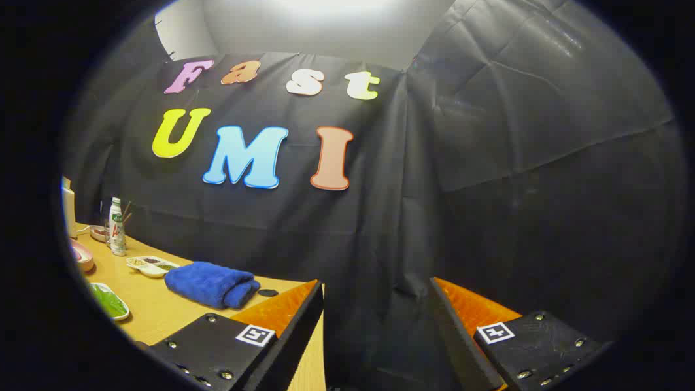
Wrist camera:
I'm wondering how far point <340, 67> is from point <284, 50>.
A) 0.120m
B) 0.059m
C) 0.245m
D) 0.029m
C
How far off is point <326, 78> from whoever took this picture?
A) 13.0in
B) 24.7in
B
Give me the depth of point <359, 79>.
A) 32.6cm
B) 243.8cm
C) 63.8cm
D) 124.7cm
C
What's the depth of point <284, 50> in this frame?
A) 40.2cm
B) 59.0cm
B
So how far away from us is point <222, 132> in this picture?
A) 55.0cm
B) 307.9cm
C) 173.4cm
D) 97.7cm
A
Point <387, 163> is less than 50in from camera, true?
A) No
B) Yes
B
